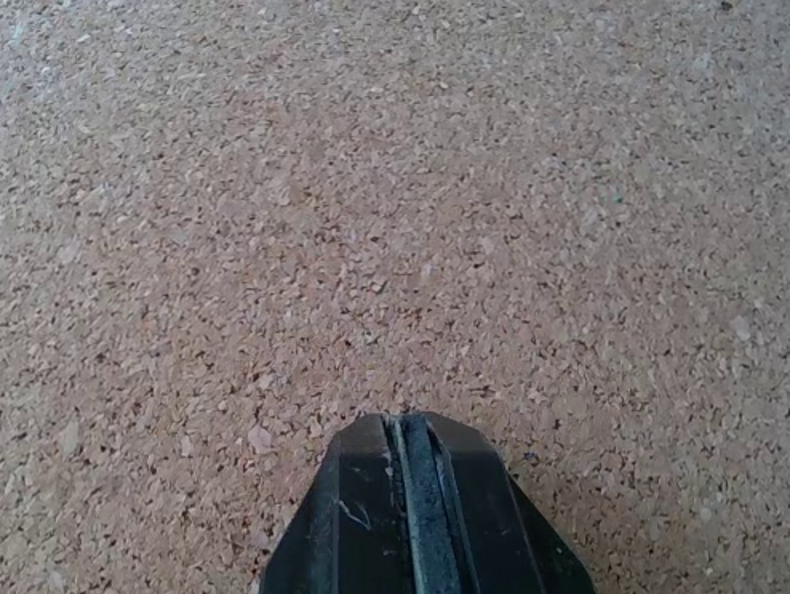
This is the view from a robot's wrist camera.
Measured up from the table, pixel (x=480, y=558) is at 0.04 meters.
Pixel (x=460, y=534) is 0.03 meters above the table.
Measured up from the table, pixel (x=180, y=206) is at 0.00 meters.
